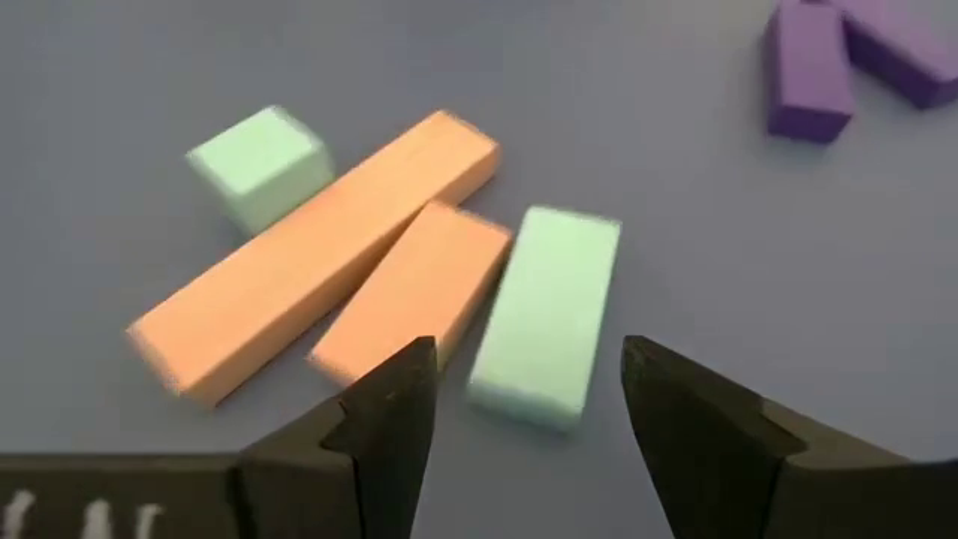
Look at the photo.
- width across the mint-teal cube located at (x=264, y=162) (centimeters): 3.4
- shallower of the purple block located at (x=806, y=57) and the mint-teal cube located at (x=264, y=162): mint-teal cube
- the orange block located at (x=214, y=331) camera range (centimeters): 13.1
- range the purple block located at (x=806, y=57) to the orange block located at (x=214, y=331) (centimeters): 23.6
